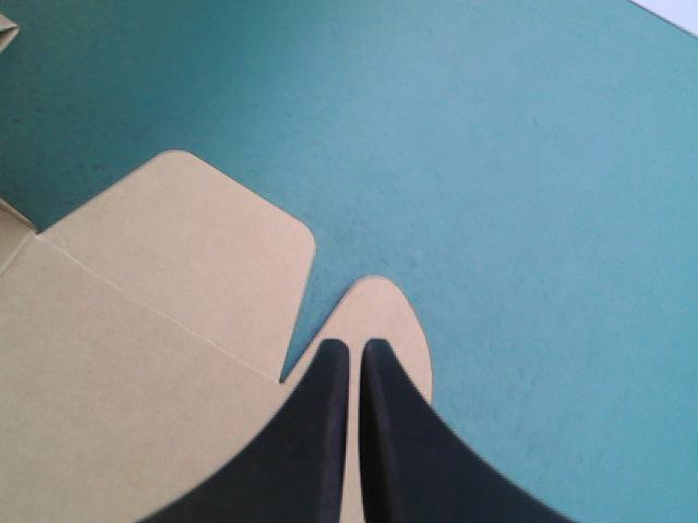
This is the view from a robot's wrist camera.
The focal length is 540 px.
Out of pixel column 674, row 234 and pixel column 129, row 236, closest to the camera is pixel column 129, row 236.
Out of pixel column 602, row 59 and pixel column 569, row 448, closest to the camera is pixel column 569, row 448.
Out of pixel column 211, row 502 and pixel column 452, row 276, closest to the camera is pixel column 211, row 502.
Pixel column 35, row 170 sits 357 millimeters from the camera.
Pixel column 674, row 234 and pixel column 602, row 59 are 150 millimeters apart.
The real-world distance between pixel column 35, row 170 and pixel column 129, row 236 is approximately 76 millimeters.
